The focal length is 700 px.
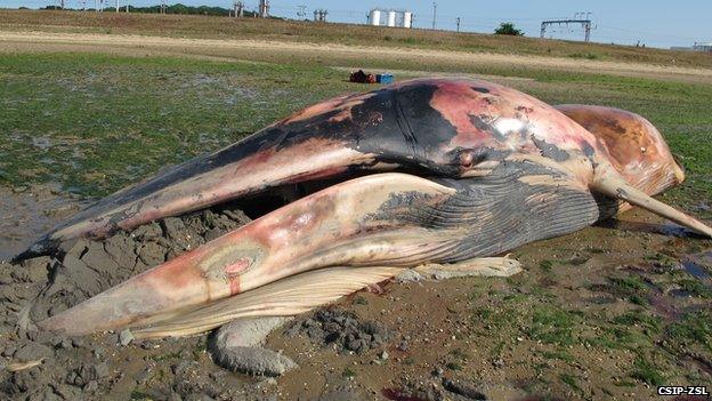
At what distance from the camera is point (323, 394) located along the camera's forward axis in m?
3.75

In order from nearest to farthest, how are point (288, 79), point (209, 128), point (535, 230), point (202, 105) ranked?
1. point (535, 230)
2. point (209, 128)
3. point (202, 105)
4. point (288, 79)

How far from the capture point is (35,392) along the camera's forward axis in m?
3.59

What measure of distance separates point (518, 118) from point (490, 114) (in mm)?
277

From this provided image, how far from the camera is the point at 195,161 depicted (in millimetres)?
5074

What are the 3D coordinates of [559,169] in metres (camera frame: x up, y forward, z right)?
(0.26, 5.83, 1.69)

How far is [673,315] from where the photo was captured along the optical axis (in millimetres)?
5055

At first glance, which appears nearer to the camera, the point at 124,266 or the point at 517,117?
the point at 124,266

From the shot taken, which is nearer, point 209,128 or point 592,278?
point 592,278

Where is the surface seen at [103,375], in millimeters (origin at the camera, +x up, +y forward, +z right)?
(-945, 3803, -1368)

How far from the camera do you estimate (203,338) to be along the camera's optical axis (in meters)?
4.30

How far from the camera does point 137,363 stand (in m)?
3.96

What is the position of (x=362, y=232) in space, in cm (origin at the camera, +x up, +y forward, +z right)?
(-22, 483, 4)

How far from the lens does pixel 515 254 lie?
19.9 feet

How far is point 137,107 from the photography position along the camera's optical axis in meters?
14.1

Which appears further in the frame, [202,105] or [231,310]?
[202,105]

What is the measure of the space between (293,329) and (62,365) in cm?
134

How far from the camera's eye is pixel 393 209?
495 cm

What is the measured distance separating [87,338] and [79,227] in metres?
0.94

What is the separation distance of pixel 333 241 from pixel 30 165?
559 centimetres

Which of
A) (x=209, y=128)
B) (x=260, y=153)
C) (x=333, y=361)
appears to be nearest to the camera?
(x=333, y=361)

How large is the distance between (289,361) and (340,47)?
1662 inches

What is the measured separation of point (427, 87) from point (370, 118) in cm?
61
